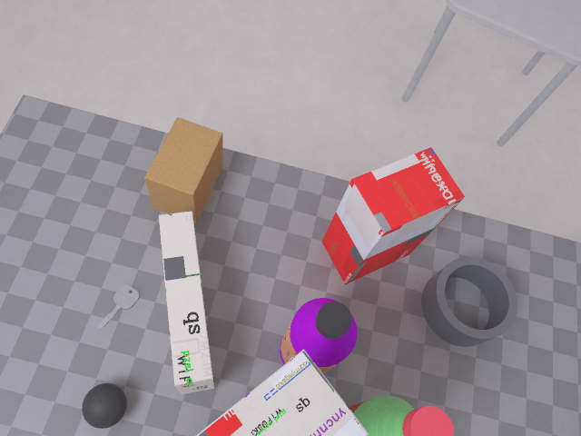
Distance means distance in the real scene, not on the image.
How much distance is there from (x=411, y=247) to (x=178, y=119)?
1.026 ft

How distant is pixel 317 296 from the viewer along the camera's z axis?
1.994 ft

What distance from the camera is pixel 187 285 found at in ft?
1.658

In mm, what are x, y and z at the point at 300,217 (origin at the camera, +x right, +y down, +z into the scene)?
(12, -1, 648)

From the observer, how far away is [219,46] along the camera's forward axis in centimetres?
188.2

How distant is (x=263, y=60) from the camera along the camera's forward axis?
6.174 ft

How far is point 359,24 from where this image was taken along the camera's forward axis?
2016 millimetres

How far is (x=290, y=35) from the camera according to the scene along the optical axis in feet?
6.387

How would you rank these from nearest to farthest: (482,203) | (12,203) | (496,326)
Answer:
1. (496,326)
2. (12,203)
3. (482,203)

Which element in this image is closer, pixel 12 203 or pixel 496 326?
pixel 496 326

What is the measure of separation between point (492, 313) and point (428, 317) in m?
0.082

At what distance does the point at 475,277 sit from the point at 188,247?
35.0 centimetres

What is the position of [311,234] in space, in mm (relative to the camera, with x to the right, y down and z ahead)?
(27, 21, 640)

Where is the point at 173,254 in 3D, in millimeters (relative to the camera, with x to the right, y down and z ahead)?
(-118, 37, 517)

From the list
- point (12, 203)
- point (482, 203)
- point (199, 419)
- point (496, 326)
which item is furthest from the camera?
point (482, 203)

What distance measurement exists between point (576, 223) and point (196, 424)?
5.390 feet

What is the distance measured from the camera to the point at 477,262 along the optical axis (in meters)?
0.599

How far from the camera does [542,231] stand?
1.727 meters

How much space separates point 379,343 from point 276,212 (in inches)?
8.01

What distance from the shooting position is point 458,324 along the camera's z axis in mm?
564

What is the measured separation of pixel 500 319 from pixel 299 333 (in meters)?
0.261

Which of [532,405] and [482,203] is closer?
[532,405]
